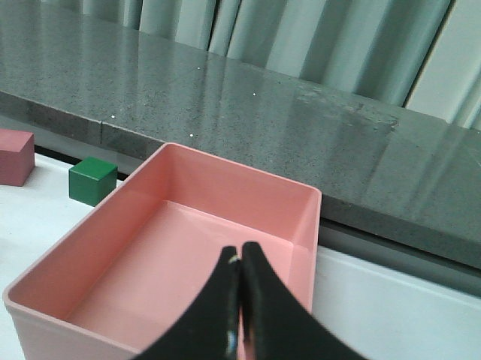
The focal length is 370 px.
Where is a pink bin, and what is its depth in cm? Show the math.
Position in the image: (107, 290)
Opposite edges: (6, 289), (319, 204)
Span in the image = √((319 - 6)² + (289 - 204)²) = 324 px
Physical span ≈ 35.6 cm
Depth = focal length · physical span / span in the image = 370 · 35.6 / 324 = 40.7 cm
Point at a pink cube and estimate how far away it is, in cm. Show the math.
Position in the image: (17, 153)
Opposite edges: (17, 130), (17, 185)
Span in the image = 185 - 130 = 55 px
Physical span ≈ 8.3 cm
Depth = focal length · physical span / span in the image = 370 · 8.3 / 55 = 55.8 cm
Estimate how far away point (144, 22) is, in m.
1.019
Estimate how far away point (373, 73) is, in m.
0.974
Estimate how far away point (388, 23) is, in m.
0.911
